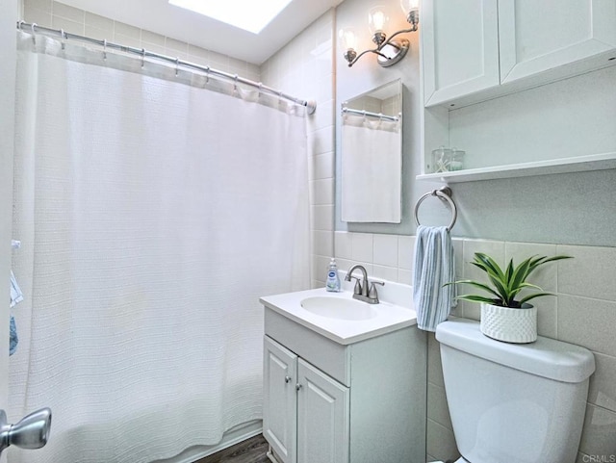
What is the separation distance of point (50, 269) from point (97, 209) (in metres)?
0.30

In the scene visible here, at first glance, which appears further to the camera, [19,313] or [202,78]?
[202,78]

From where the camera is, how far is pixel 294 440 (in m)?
1.32

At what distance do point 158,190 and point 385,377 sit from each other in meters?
1.32

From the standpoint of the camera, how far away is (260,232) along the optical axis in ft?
6.05

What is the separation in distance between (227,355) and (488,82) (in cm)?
172

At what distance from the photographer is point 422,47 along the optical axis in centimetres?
117

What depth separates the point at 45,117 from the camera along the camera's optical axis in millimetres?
1253

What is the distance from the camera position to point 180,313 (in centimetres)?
157

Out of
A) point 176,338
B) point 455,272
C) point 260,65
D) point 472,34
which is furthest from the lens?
point 260,65

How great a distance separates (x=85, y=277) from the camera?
1.34 meters

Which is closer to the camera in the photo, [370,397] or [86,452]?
[370,397]

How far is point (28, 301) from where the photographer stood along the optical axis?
1.21 meters

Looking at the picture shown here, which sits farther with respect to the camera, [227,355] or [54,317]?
[227,355]

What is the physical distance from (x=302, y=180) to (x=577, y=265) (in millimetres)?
1441

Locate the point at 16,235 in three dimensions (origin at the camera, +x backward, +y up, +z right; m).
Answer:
(-1.18, -0.01, -1.11)

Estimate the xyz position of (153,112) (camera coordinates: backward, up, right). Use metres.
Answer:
(-1.50, 0.58, -0.75)

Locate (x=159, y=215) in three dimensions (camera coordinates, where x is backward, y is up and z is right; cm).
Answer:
(-151, 8, -73)

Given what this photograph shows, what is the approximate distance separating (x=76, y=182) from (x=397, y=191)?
4.71 ft

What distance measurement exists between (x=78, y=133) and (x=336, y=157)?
1294 millimetres

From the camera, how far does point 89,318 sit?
1349mm

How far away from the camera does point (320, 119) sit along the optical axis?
1989 mm

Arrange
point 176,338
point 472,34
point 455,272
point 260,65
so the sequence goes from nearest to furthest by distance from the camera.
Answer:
point 472,34
point 455,272
point 176,338
point 260,65
